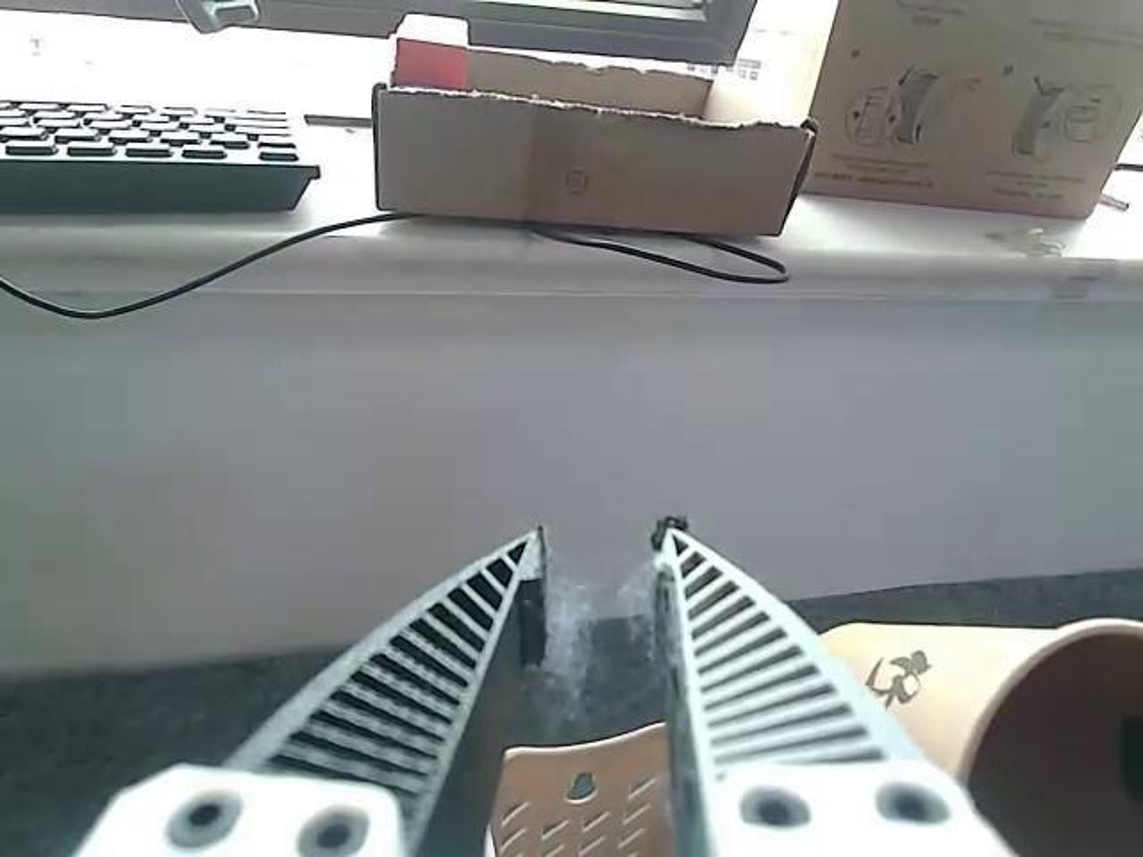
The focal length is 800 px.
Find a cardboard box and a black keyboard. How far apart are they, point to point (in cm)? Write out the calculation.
Cardboard box: pixel (549, 141), depth: about 33.0 cm
Black keyboard: pixel (74, 159), depth: about 30.9 cm
Difference across the image: about 18.2 cm
Depth difference = 33.0 - 30.9 = 2.1 cm
Total distance = sqrt(difference across the image^2 + depth difference^2) = sqrt(18.2^2 + 2.1^2) = 18.3 cm
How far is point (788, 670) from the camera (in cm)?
10.0
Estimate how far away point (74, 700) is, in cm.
45.4
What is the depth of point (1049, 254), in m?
0.41
